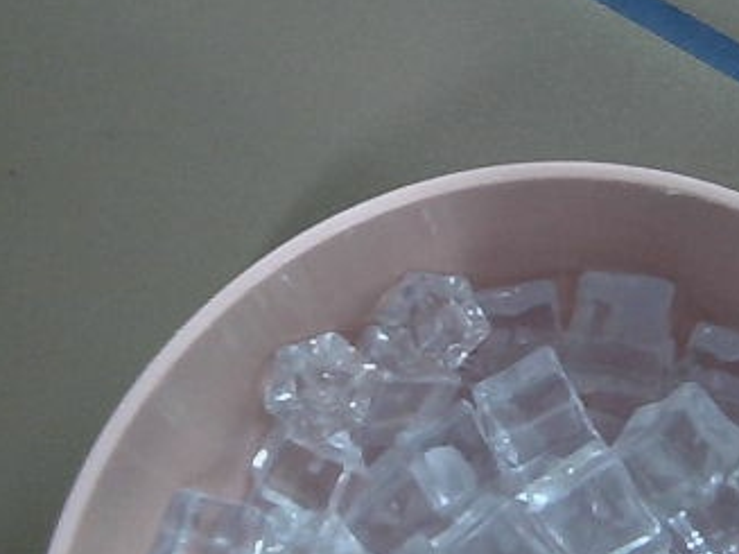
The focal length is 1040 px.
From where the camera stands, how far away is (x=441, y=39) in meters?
0.305

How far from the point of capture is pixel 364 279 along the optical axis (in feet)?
0.780

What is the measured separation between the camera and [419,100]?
0.304m

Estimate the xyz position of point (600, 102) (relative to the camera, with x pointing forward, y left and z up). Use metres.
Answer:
(0.302, -0.067, 0.051)

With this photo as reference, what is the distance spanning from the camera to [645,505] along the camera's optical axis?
0.765 ft

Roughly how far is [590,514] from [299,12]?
16.6 centimetres

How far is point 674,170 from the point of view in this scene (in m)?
0.299

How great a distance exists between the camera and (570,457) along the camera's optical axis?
0.236m

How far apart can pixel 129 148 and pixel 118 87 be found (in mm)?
18

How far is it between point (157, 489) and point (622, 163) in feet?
0.522

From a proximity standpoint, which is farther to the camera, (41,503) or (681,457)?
(41,503)

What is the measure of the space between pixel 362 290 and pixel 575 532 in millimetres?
74

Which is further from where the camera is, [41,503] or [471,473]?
[41,503]

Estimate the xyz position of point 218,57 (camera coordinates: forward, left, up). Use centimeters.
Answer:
(30.8, 4.3, 6.3)

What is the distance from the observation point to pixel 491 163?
0.989 feet

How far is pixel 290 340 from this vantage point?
243 millimetres

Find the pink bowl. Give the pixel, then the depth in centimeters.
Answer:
[190,421], 22.7 centimeters

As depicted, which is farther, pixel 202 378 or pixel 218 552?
pixel 218 552
